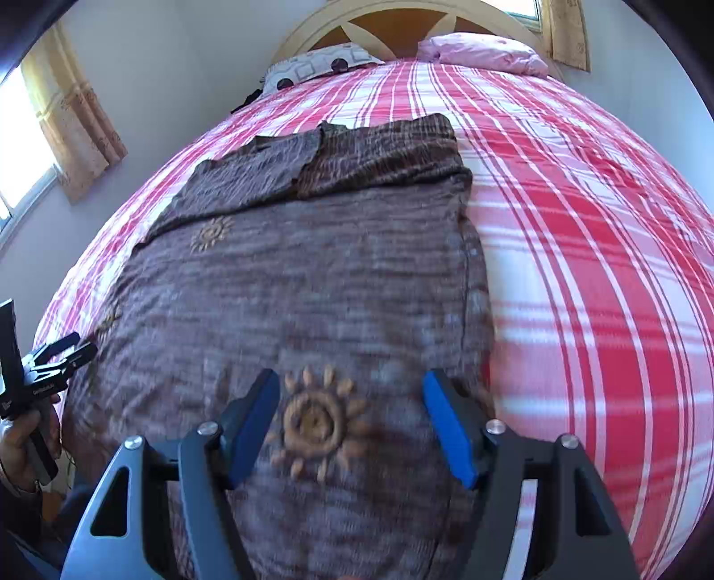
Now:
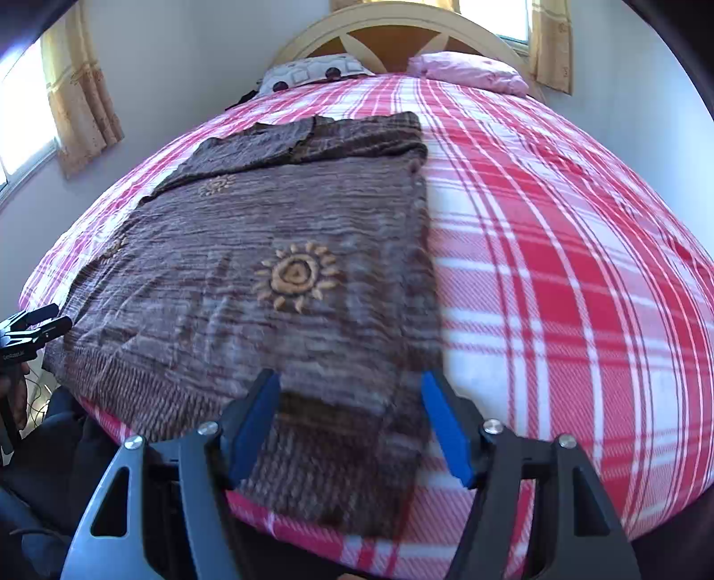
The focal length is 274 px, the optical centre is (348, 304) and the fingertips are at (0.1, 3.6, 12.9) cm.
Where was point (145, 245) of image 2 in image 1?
[137, 326]
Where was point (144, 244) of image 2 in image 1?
[136, 325]
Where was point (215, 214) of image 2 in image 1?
[208, 289]
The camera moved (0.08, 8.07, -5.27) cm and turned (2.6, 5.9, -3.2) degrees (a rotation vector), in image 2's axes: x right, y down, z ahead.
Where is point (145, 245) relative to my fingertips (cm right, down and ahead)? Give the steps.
Same point in image 1: (137, 326)
Lens distortion: too large to triangulate
Depth: about 22.9 cm
Right of the camera: about -21.8 cm
Down from the camera: about -6.4 cm
Offset = (right, down, depth) - fingertips = (-21.8, -6.4, 22.9) - (0.1, 3.6, 12.9) = (-21.9, -10.0, 10.0) cm
Is that point where the fingertips would close? no
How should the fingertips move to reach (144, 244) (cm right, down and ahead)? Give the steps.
Same point in image 1: (136, 325)
Lens distortion: too large to triangulate
Depth: about 23.1 cm
Right of the camera: about -22.1 cm
Down from the camera: about -6.5 cm
Offset = (right, down, depth) - fingertips = (-22.1, -6.5, 23.1) - (0.1, 3.6, 12.9) = (-22.2, -10.1, 10.2) cm
Is that point where the fingertips would close? no
